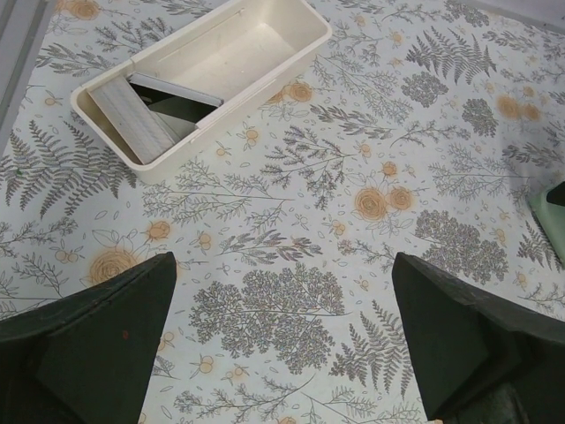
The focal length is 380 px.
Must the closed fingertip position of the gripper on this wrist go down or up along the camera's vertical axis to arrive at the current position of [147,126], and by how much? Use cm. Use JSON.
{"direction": "up", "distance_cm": 9.6}

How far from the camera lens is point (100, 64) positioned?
412 mm

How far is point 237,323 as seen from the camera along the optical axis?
1.187 ft

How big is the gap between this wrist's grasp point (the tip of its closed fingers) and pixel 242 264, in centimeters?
23.8

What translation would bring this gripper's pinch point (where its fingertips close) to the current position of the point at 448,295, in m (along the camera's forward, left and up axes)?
(-0.050, -0.043, -0.002)

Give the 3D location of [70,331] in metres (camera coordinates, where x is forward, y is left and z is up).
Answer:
(0.078, 0.044, -0.025)

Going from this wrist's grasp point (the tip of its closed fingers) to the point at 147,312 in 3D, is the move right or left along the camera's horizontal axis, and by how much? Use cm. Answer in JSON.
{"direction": "left", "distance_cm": 4.4}

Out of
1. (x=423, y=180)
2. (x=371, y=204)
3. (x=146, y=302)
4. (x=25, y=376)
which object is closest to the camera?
(x=25, y=376)

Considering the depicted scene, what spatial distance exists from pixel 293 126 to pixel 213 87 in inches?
3.96

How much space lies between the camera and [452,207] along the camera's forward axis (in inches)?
18.22

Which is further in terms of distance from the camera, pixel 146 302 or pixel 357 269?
pixel 357 269

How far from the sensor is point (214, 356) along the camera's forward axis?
0.348 metres

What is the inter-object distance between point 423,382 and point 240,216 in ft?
0.972

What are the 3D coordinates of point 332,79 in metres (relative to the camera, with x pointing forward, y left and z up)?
(0.480, -0.063, 0.167)

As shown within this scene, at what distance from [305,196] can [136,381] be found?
0.323 m

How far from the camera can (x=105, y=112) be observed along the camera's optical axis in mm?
335

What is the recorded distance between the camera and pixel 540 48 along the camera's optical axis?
0.603 meters

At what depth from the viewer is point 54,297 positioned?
33.4 centimetres

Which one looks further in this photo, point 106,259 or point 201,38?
point 201,38

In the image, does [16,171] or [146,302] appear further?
[16,171]

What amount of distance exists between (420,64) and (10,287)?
0.544 metres

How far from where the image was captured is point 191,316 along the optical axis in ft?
1.163

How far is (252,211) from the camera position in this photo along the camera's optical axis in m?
0.401

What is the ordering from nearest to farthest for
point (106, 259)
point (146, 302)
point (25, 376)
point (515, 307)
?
point (25, 376), point (515, 307), point (146, 302), point (106, 259)

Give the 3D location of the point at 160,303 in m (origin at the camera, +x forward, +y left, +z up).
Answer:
(0.132, 0.042, -0.032)

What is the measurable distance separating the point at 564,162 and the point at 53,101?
2.160 feet

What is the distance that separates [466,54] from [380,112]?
7.77 inches
